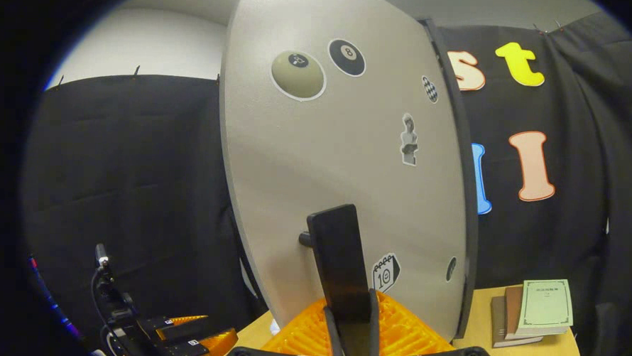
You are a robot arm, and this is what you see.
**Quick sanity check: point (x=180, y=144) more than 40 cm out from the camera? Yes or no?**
Yes

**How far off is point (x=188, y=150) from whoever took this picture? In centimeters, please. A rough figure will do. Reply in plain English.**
I'd say 101 cm.

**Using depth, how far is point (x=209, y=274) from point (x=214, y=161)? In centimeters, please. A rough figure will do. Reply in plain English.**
Straight line: 63 cm.

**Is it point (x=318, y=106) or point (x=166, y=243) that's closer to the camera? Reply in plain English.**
I'd say point (x=318, y=106).

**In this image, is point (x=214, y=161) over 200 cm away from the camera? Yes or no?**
No

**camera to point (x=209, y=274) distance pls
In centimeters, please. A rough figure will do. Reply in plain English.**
Depth: 89 cm.

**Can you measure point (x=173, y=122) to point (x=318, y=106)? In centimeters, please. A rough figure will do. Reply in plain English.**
About 116 cm apart.

